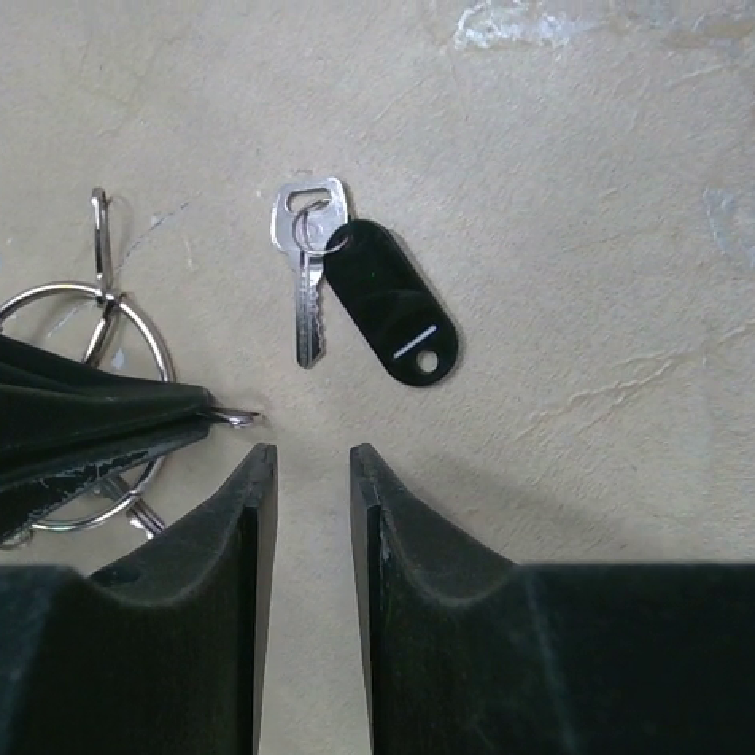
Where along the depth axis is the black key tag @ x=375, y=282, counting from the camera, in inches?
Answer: 6.6 in
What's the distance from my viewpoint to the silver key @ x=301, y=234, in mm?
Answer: 180 mm
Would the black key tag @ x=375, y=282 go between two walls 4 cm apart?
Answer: Yes
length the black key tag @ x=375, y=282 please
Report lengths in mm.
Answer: 49 mm
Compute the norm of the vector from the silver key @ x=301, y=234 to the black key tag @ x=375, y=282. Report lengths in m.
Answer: 0.029 m
